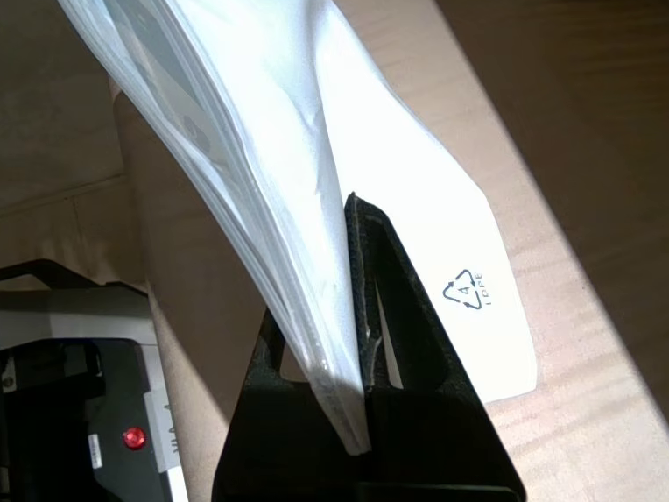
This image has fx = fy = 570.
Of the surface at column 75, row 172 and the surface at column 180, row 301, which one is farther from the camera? I'd go with the surface at column 75, row 172.
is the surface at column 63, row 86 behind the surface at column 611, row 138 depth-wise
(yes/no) Yes
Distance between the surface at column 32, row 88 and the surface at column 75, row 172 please 25.6 cm or so.
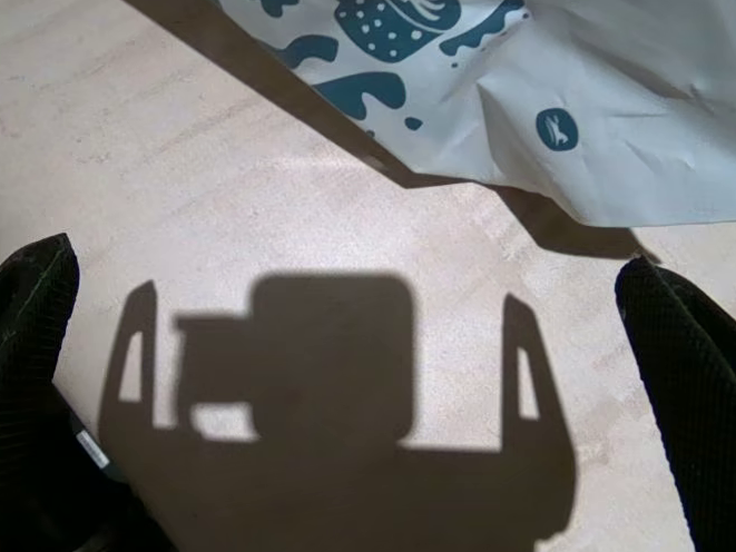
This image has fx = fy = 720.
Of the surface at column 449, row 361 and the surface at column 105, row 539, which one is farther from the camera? I'd go with the surface at column 105, row 539.
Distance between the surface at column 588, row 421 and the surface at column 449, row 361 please 4.1 cm or so.
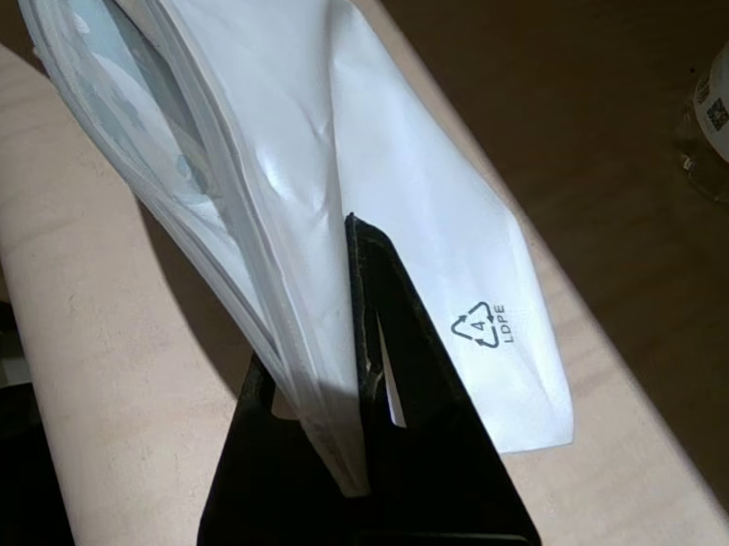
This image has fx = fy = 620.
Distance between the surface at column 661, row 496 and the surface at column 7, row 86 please 31.4 cm or so.
